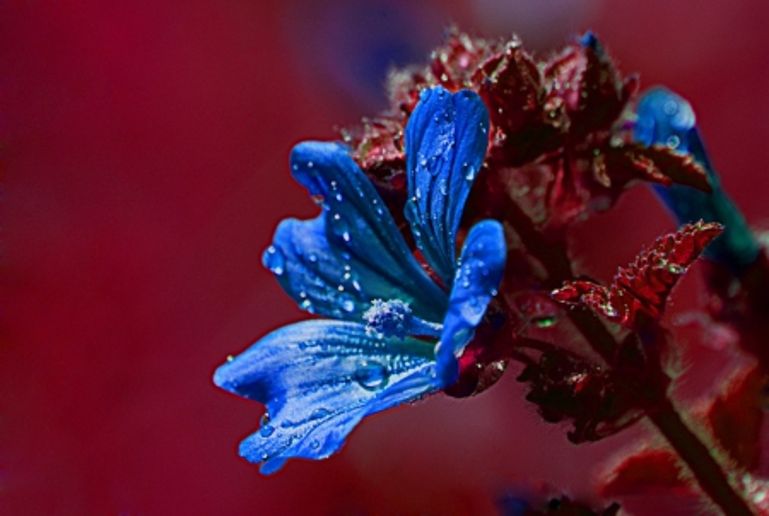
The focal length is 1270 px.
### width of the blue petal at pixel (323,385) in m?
0.012

